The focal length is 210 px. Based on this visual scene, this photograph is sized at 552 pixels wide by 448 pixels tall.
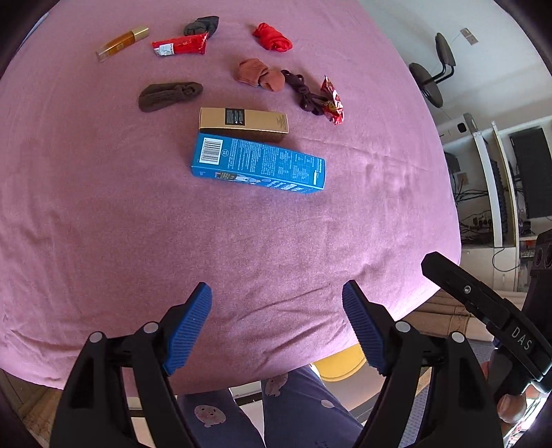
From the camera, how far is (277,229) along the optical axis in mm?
298

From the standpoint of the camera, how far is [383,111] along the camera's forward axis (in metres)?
0.406

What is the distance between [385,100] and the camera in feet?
1.370

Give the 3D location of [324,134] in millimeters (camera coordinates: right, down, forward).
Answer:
(83, -167, 339)

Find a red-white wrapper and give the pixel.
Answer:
(332,102)

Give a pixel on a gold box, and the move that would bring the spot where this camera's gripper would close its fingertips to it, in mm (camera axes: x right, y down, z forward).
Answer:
(243, 124), offset (-43, -175, 126)

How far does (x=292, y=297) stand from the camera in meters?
0.296

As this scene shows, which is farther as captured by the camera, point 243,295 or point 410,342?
point 243,295

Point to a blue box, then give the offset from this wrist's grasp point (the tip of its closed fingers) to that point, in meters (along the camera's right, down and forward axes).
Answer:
(259, 165), offset (-0.021, -0.114, 0.120)

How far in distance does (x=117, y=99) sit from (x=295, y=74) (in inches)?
12.99

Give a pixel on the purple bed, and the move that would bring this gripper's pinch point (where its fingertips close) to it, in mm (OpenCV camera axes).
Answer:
[104, 213], offset (-235, -57, 88)

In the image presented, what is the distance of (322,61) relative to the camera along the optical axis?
1.185 ft

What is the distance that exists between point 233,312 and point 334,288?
160mm

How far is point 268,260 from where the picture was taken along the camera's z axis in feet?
0.952

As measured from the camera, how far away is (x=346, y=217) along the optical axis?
338 mm

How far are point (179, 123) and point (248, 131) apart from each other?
0.106m

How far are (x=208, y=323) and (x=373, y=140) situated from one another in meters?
0.444

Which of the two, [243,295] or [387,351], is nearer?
[387,351]

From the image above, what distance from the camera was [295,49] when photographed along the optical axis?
34.0 cm

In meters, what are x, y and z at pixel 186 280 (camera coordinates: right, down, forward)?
(-0.116, 0.065, 0.250)

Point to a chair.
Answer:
(436, 79)

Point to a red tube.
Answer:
[180, 47]
